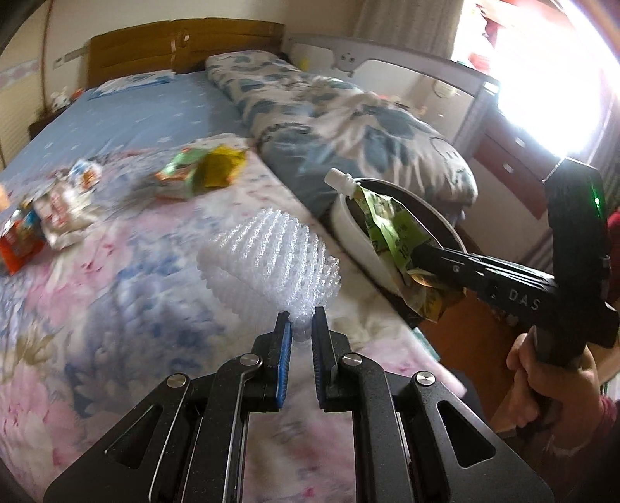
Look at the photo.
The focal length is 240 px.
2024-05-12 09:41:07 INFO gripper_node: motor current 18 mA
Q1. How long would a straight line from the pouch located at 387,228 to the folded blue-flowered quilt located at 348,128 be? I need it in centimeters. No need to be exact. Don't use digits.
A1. Thirty-eight centimetres

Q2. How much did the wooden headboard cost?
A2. Can't tell from the photo.

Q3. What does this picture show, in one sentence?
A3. In a bedroom, a black gripper holds a piece of bubble wrap above a flowered cloth, while a person's hand uses another black gripper to hold a green packet over a bin.

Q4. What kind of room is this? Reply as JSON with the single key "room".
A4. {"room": "bedroom"}

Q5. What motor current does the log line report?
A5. 18 mA

